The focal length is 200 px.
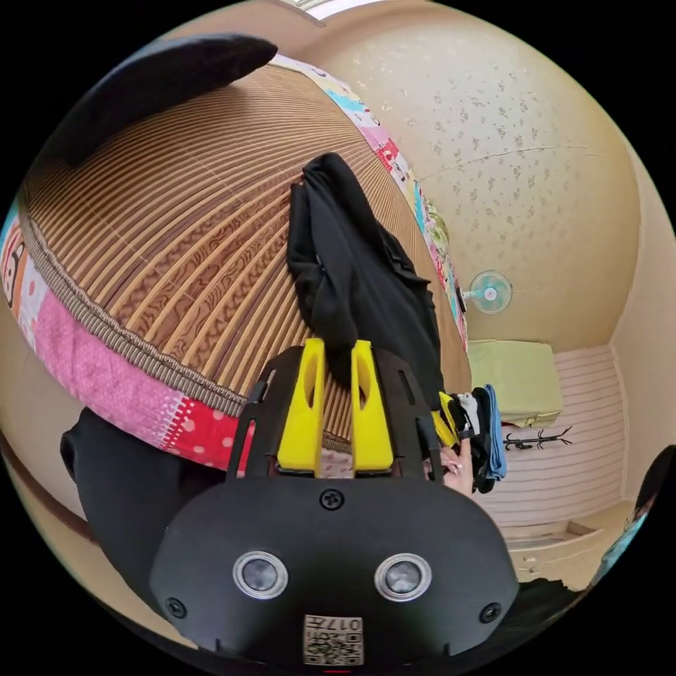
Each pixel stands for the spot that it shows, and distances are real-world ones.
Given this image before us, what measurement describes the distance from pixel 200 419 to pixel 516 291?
2239 millimetres

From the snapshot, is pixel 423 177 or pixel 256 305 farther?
pixel 423 177

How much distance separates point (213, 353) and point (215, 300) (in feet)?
0.113

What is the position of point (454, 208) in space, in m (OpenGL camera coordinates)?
(0.810, 0.981, -1.089)

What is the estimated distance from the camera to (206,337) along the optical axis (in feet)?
0.338

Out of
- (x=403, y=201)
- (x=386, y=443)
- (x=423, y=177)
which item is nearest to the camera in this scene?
(x=386, y=443)

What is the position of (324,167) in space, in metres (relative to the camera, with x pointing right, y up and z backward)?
(-0.022, 0.227, -0.195)

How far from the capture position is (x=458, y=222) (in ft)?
3.806

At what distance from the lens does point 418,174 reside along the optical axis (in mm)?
986

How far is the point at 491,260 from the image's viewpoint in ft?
4.226

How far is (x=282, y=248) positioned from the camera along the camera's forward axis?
6.29 inches

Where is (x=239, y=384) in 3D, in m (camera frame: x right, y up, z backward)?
(-0.065, -0.025, -0.115)

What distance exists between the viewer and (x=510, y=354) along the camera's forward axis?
181.1cm

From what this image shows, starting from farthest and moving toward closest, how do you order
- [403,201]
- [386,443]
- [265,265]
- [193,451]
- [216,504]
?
[403,201] > [265,265] > [193,451] > [386,443] > [216,504]

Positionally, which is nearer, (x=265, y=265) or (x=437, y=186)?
(x=265, y=265)

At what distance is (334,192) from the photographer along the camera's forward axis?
21.8cm

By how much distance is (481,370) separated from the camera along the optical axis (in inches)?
74.64

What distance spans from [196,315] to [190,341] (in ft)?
0.053

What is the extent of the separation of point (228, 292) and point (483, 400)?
0.710 metres

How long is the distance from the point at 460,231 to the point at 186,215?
5.561 ft

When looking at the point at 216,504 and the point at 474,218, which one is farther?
the point at 474,218

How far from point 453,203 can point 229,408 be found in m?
1.657

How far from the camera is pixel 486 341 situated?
2.011 meters
